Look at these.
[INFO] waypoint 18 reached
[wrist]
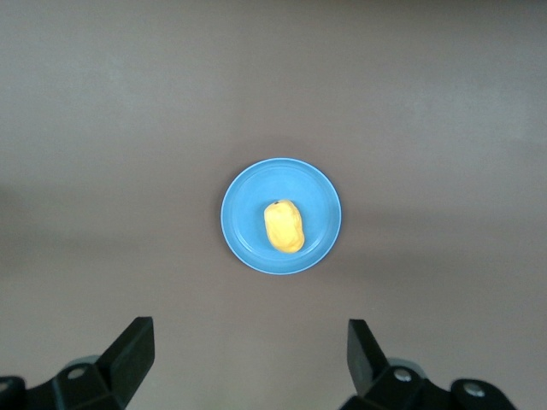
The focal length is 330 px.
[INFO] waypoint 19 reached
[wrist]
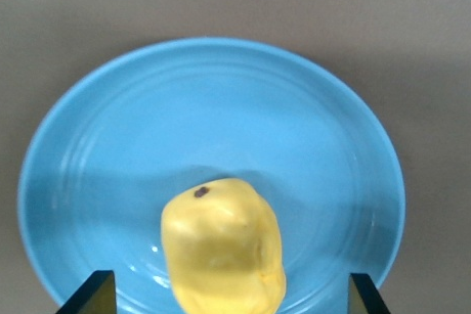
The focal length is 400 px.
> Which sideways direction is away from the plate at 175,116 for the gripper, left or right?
Right.
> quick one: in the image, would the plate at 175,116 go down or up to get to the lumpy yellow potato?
Down.
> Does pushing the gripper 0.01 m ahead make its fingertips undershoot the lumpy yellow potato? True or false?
True.
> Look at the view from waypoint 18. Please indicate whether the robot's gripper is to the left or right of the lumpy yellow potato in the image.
Left.
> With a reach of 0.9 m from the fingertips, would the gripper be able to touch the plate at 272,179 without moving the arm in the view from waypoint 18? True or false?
True.
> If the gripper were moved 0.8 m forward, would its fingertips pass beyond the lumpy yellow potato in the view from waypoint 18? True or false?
True.
